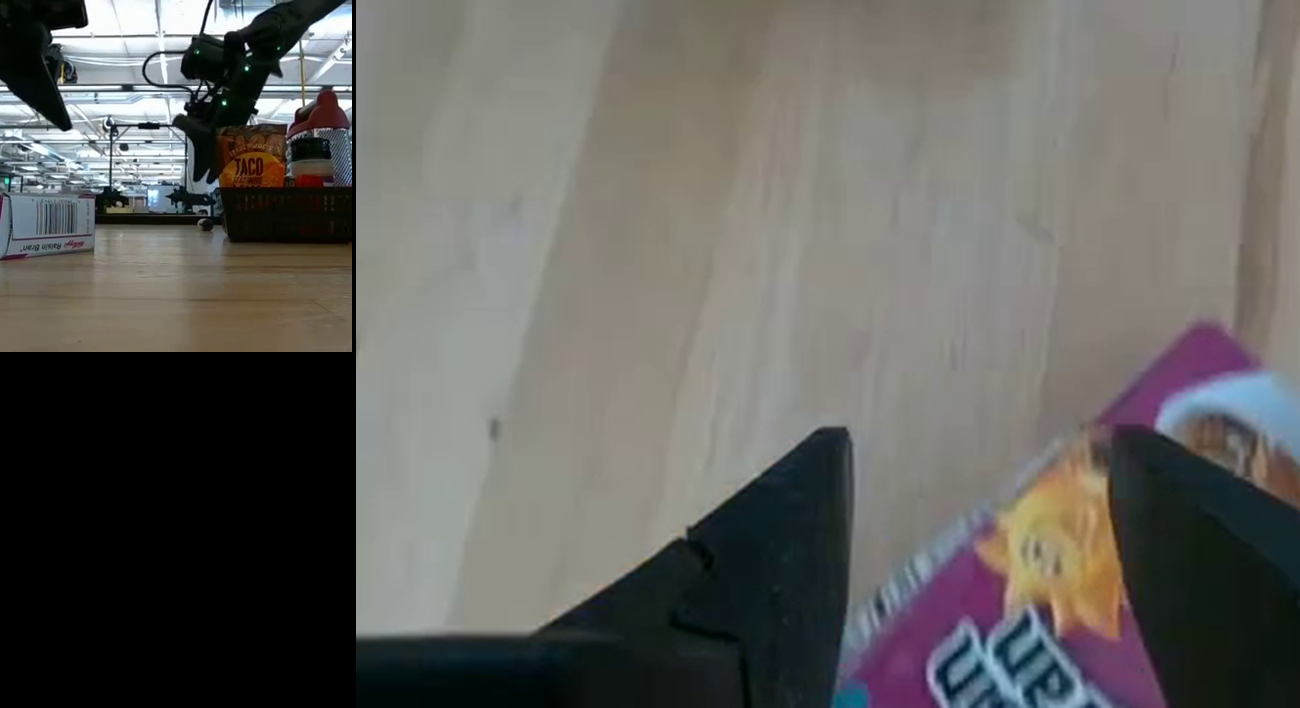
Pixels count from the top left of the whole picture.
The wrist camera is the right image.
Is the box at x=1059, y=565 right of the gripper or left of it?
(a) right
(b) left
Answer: (a) right
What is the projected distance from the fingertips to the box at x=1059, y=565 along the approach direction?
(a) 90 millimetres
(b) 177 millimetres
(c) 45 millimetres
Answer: (c) 45 millimetres
